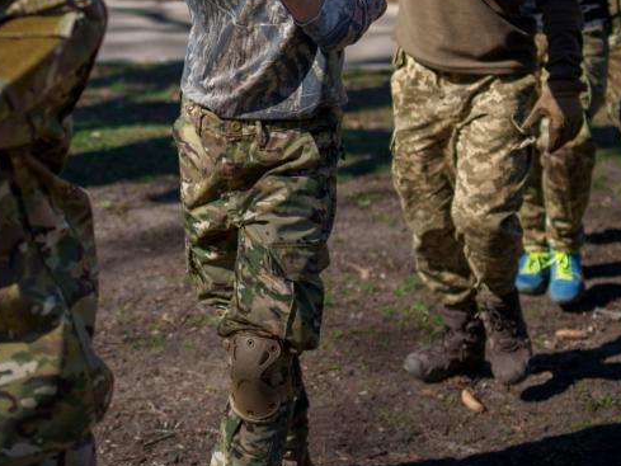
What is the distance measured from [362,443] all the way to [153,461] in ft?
2.66

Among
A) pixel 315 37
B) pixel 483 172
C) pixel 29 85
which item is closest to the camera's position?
pixel 29 85

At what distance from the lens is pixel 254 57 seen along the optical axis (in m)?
3.71

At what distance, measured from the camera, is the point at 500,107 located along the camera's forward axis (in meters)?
5.02

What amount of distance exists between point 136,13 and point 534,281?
10287mm

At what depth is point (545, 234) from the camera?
6.59 m

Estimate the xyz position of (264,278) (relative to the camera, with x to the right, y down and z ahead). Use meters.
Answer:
(-0.13, 0.13, 3.66)

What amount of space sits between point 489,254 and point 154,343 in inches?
65.4

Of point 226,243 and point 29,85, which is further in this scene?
point 226,243

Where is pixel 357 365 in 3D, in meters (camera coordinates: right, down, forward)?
(0.21, 0.59, 5.60)

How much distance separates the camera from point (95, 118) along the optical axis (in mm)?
10160

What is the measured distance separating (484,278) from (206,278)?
1.64 m

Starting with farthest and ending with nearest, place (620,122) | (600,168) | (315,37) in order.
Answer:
(600,168) → (620,122) → (315,37)

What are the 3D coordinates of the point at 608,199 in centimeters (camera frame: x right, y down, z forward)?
(199, -22, 827)

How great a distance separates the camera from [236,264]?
12.4ft

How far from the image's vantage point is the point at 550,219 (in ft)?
21.1

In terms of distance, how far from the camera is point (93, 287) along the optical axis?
9.25 ft

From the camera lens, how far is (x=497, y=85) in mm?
5039

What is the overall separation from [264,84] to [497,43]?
1623 mm

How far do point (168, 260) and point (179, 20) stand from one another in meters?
8.92

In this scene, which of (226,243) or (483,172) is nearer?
(226,243)

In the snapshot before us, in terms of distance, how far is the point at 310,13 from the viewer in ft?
11.1

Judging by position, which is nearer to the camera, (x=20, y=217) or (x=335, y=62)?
(x=20, y=217)
